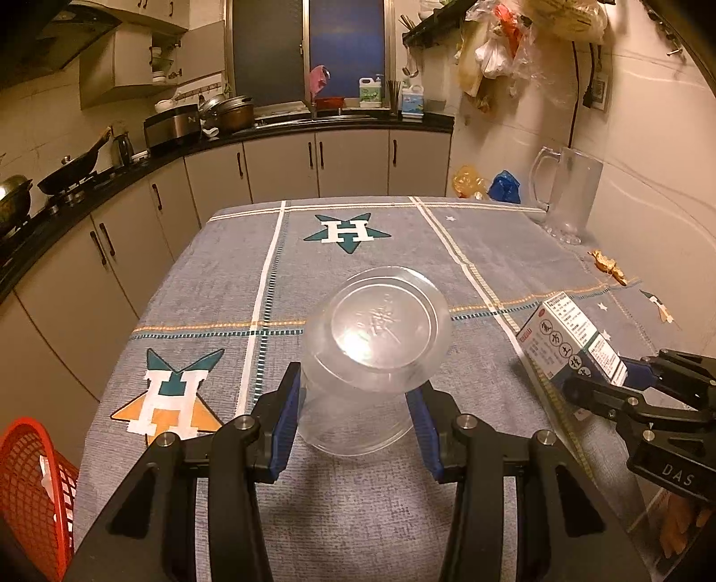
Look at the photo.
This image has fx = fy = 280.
Prompt: How much farther from the camera is the spot at pixel column 271, row 149 than the tablecloth @ column 358, row 250? Report lengths in cm. Round it. Write numbers in words.
Response: eighty-eight centimetres

Prompt: Depth-wise, which is further back, the spot at pixel column 394, row 160 or the spot at pixel column 411, row 206?
Response: the spot at pixel column 394, row 160

Prompt: what is distance between the tablecloth @ column 358, row 250 and the spot at pixel column 342, row 255
Report lengths in cm. Round it. Write numbers in words.
Response: two centimetres

Prompt: I want to know how far the spot at pixel column 342, row 255 is from the camera. Report lengths in cm. Round it. Write numbers in words.
Response: twenty-nine centimetres

